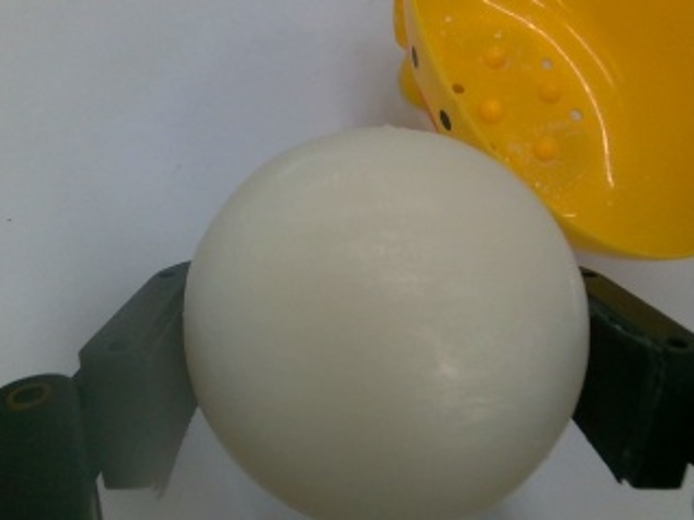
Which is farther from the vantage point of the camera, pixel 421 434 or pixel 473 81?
pixel 473 81

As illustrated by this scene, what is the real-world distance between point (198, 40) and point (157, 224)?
8.0 centimetres

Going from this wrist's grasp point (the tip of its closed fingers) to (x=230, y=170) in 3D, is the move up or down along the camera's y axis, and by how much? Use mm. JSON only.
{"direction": "up", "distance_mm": 40}

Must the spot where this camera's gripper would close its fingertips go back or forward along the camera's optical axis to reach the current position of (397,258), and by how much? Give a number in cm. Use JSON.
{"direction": "back", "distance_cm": 4.8}

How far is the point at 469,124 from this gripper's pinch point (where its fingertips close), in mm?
47

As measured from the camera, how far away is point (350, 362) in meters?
0.06

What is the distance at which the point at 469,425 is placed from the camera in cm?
6.2

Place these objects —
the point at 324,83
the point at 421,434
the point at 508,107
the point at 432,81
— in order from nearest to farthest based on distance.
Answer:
the point at 421,434 → the point at 432,81 → the point at 508,107 → the point at 324,83

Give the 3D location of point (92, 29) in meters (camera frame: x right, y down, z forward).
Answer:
(-0.106, -0.096, 0.191)

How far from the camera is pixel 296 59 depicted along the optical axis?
0.613ft

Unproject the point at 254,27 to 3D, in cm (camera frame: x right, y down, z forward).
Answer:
(-3.8, -9.6, 19.1)

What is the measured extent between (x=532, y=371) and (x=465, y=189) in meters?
0.03

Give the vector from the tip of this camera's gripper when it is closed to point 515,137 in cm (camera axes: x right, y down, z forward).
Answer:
(4.5, -4.3, 3.0)

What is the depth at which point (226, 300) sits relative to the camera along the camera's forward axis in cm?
6.8

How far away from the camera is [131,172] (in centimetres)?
17.4

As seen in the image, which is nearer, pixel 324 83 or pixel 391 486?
pixel 391 486

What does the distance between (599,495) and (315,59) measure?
0.595ft

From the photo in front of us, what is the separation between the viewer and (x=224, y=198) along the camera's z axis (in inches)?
6.74

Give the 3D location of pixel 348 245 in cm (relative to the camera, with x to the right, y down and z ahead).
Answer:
(0.0, -0.2, 6.5)

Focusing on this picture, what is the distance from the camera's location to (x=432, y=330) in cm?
6.3

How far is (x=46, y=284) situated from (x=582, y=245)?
17.0 cm

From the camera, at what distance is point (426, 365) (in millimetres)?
63

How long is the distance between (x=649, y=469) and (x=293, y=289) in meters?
0.06

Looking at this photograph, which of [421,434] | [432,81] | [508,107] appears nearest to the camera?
[421,434]

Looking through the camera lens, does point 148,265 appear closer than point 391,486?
No

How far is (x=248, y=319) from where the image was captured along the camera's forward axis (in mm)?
66
